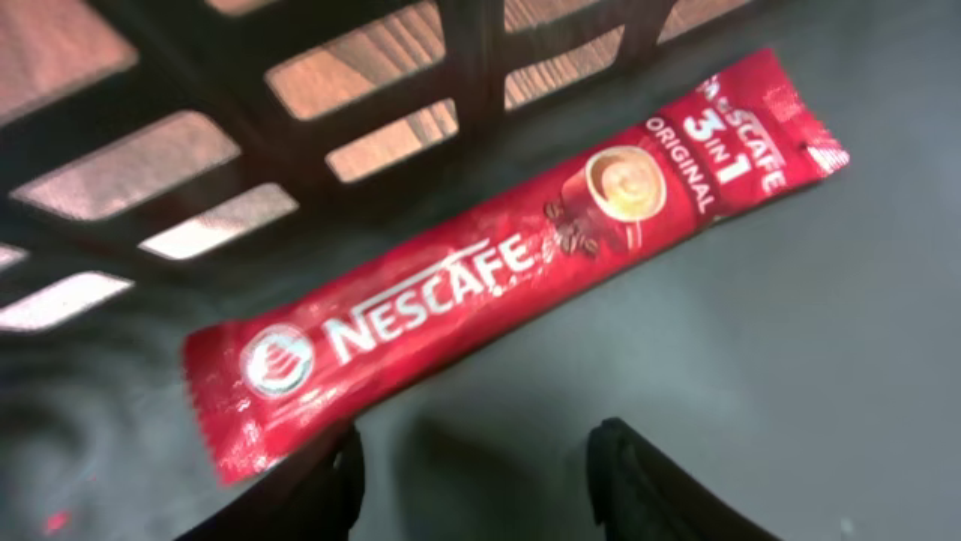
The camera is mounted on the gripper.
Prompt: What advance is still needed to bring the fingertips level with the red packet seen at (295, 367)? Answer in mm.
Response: 13

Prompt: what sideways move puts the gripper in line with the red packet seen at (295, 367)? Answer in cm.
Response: left by 3.9

